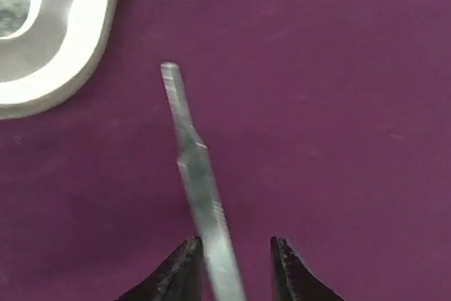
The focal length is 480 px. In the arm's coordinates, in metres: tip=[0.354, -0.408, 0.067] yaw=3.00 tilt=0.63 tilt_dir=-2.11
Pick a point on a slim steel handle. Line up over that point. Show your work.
Slim steel handle: pixel (198, 180)
Going straight down, the gripper lands at: (214, 203)
Error right in the image ≈ -0.005 m
Error up in the image ≈ 0.009 m
Image right, in the arm's axes = (cos(yaw), sin(yaw)) = (cos(3.00), sin(3.00)) = (-0.990, 0.141)
Image up, in the arm's axes = (-sin(yaw), cos(yaw)) = (-0.141, -0.990)
Move = error right × image right + error up × image up = -0.005 × (-0.990, 0.141) + 0.009 × (-0.141, -0.990) = (0.004, -0.010) m
Target = tip + move = (0.354, -0.408) + (0.004, -0.010) = (0.358, -0.418) m
Length of the move = √(0.004² + (-0.010)²) = 0.011 m
Lined up already (within 0.02 m)? 0.011 < 0.02, so yes
